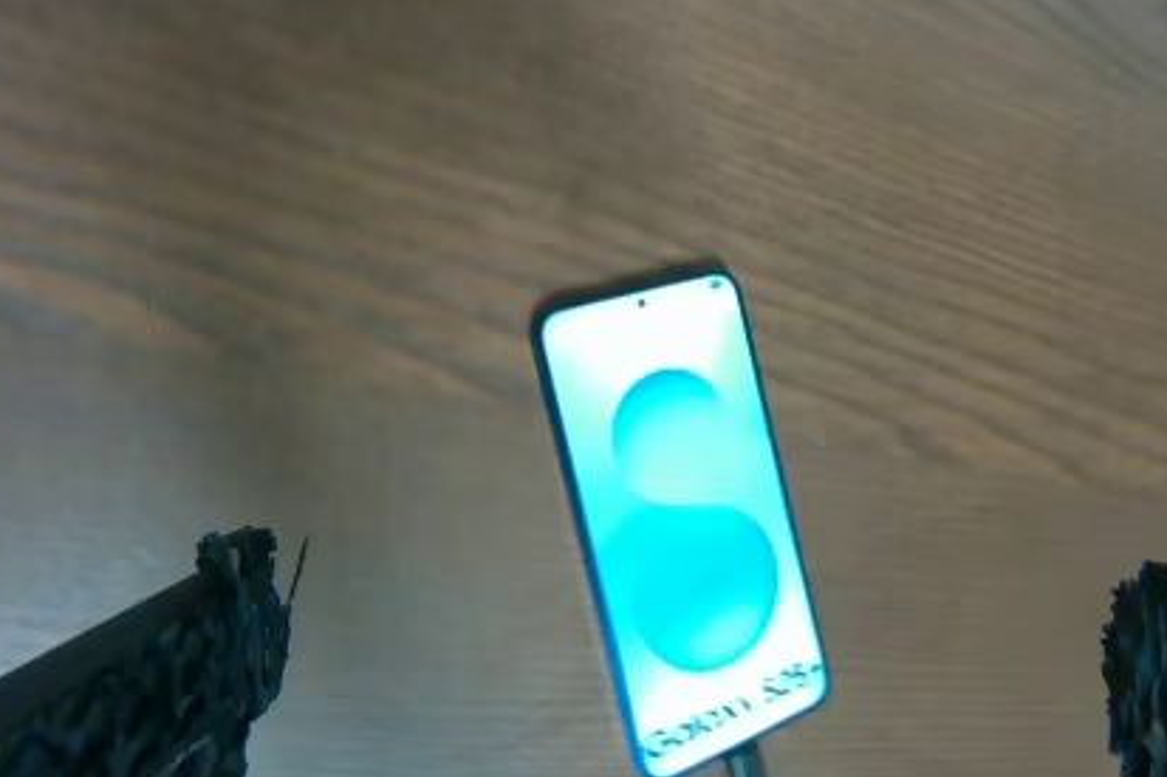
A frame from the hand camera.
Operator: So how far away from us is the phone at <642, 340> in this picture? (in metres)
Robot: 0.302
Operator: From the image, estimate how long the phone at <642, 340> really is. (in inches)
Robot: 6.2
